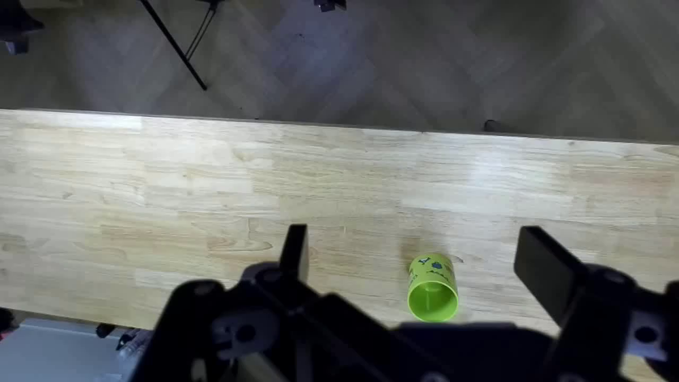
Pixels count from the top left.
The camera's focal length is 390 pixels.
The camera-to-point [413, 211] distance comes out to 70cm.
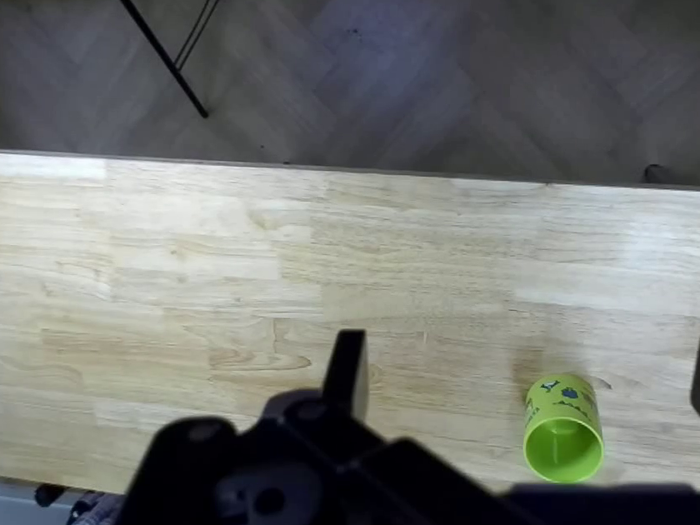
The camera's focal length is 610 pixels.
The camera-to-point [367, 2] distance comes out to 132cm.
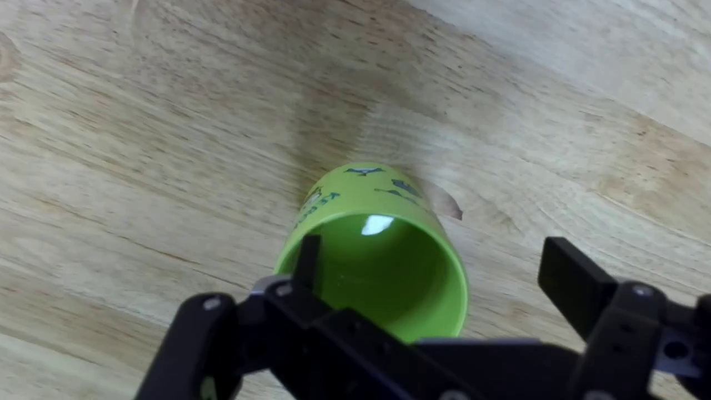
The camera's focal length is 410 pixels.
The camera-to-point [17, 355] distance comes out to 30cm.
